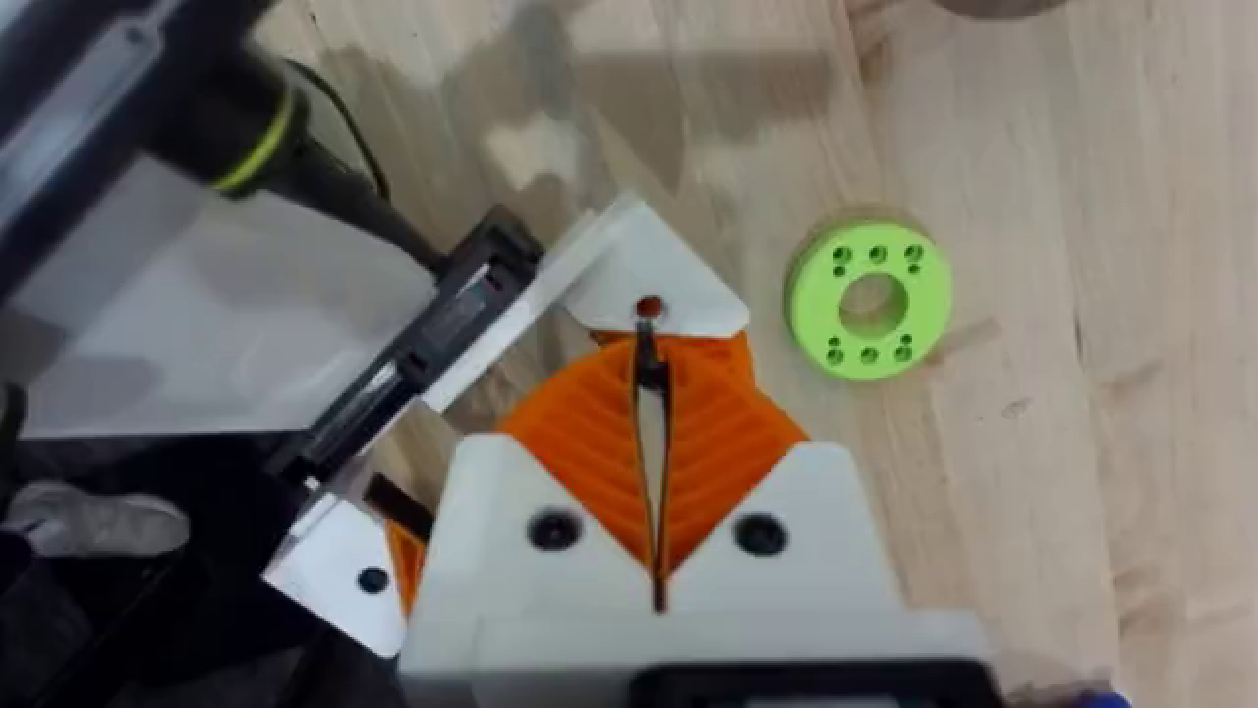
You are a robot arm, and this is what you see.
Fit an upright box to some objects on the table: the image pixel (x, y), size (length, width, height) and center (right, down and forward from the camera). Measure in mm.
1. green round disc: [893, 337]; [86, 84, 20]; [127, -30, 387] mm

